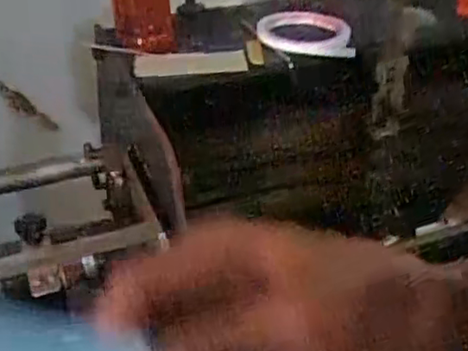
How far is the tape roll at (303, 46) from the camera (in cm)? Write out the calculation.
Opposite edges: (256, 29), (351, 37)
Physical size: about 10.2 cm
Apparent size = sqrt((351 - 256)^2 + (37 - 29)^2) = 95 px
Focal length: about 630 px
Depth = focal length * physical size / apparent size = 630 * 10.2 / 95 = 67.6 cm
